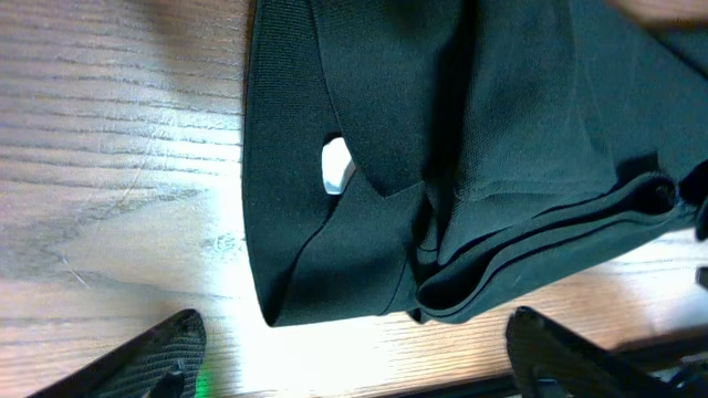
Which of the spot at pixel (x=55, y=108) and the spot at pixel (x=328, y=216) is at the greater distance from the camera?
Answer: the spot at pixel (x=328, y=216)
Which of the spot at pixel (x=100, y=163) and the spot at pixel (x=679, y=369) is at the greater distance from the camera?
Answer: the spot at pixel (x=679, y=369)
Which of the spot at pixel (x=56, y=41) and the spot at pixel (x=633, y=58) is at the greater distance from the camera?
Answer: the spot at pixel (x=633, y=58)
Depth reading at the spot at pixel (x=165, y=236)?
Answer: 0.176 m
If you stretched a string from the spot at pixel (x=100, y=163) straight to the spot at pixel (x=328, y=216), how long would it be?
Answer: 0.104 m
